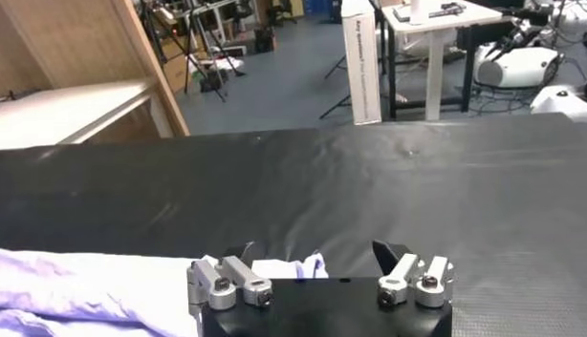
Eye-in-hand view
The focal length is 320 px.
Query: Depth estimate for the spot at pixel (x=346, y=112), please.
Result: 258 cm
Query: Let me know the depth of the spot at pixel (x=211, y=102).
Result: 343 cm
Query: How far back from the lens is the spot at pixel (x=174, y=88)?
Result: 383 cm
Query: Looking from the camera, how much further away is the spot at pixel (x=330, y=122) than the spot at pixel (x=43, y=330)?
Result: 218 cm
